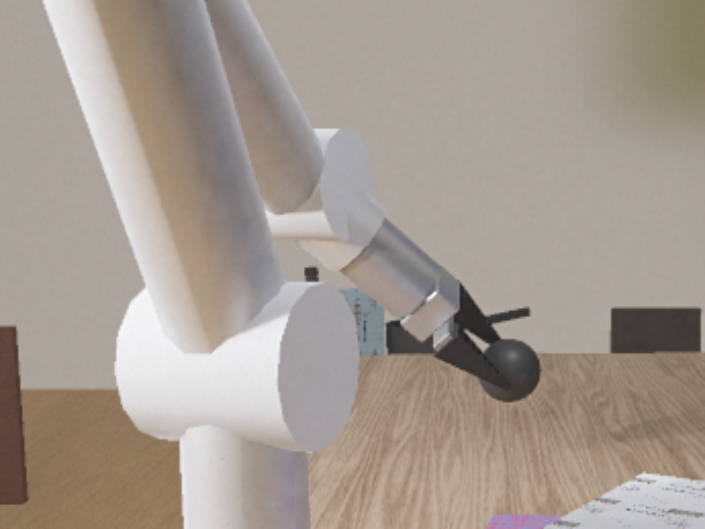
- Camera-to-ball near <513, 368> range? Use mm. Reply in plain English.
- The camera is 1008 mm from the ball near <513, 368>.
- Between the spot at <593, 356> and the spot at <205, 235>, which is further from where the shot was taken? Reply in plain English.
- It's the spot at <593, 356>.
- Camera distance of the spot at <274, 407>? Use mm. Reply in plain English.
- About 591 mm from the camera.
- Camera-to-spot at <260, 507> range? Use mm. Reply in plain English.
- It's 621 mm away.
